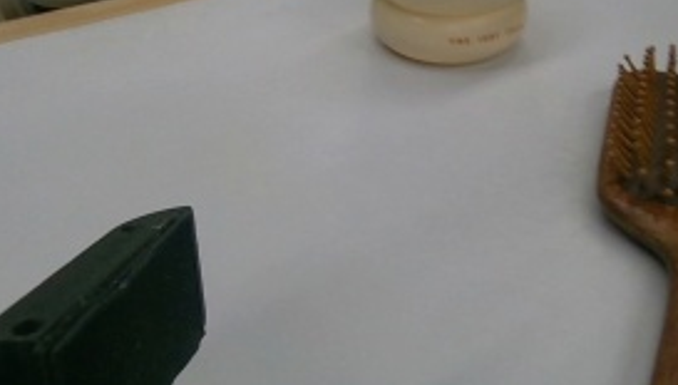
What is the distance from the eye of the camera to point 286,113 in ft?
1.012

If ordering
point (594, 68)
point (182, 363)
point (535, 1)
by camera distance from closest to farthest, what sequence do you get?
point (182, 363)
point (594, 68)
point (535, 1)

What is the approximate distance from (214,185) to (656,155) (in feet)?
0.664

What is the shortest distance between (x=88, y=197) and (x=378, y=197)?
13.9cm

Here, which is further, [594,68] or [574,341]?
[594,68]

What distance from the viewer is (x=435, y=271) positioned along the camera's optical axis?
0.705 ft

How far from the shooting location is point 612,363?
0.177 metres

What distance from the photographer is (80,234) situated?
0.824 ft

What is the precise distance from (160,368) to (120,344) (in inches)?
0.44

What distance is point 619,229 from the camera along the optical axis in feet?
0.725

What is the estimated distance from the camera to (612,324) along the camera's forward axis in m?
0.188

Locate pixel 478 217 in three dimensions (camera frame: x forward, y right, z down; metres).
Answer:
(0.235, 0.062, 0.011)

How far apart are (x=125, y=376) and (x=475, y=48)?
28.9 centimetres

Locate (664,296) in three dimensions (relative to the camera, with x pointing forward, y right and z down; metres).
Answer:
(0.195, 0.125, 0.040)

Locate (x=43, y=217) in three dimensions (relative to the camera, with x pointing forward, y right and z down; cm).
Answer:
(26.2, -13.4, 1.1)

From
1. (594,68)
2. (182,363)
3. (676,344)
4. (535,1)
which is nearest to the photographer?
(182,363)

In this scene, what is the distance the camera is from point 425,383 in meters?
0.181

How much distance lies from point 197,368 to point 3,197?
0.149 metres

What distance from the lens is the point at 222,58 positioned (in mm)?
362

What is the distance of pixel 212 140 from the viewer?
29.6cm

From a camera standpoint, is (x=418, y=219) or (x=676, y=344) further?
(x=418, y=219)

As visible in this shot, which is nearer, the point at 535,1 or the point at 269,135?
the point at 269,135

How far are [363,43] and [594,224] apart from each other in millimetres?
203
